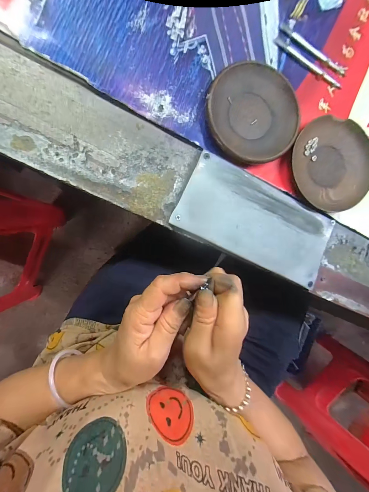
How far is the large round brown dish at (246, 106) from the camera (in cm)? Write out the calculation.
Edges: (253, 61), (253, 165)
True size ≈ 12.3 cm
Size in the image = 165 − 61 = 104 px
Focal length ≈ 220 px
Depth = focal length × true size / size in the image = 220 × 12.3 / 104 = 26.0 cm
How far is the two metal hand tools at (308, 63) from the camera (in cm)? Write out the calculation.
Edges: (275, 38), (341, 87)
True size ≈ 10.4 cm
Size in the image = √((341 − 275)² + (87 − 38)²) = 82 px
Depth = focal length × true size / size in the image = 220 × 10.4 / 82 = 27.9 cm
